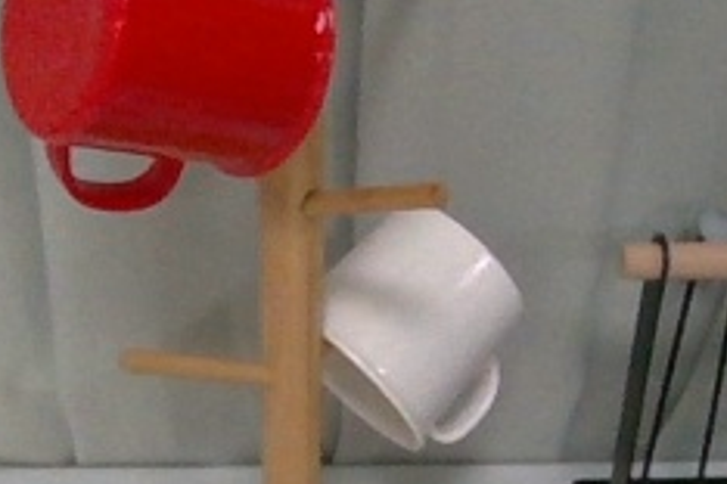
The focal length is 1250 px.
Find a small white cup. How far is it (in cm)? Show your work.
Pixel: (420, 299)
Edges: (346, 404), (493, 257)
Size in the image = √((493 - 346)² + (404 - 257)²) = 208 px
True size ≈ 8.0 cm
Distance from the camera = focal length × true size / size in the image = 1250 × 8.0 / 208 = 48.1 cm
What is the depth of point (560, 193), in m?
0.493
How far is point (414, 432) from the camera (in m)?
0.446
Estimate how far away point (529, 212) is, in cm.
49.7
